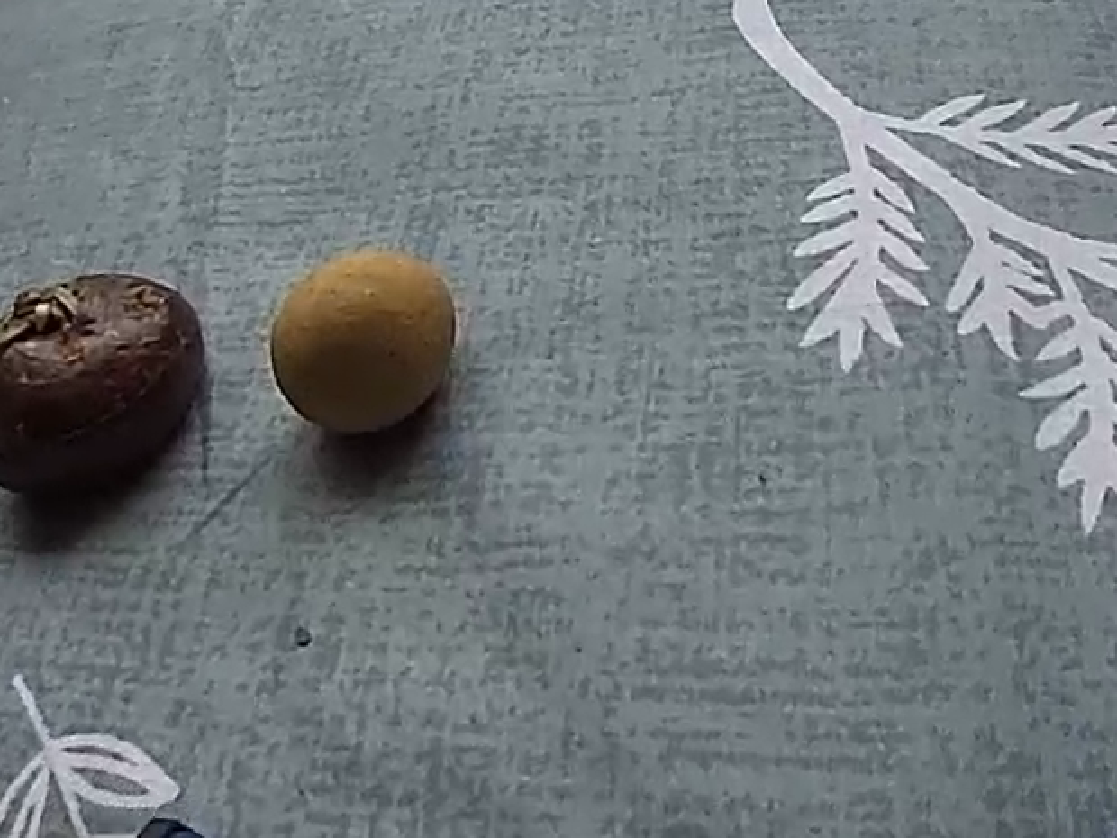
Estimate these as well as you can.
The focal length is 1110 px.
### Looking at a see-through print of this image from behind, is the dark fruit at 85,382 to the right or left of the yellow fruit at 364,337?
Right.

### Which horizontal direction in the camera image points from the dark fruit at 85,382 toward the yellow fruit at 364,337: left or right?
Right.

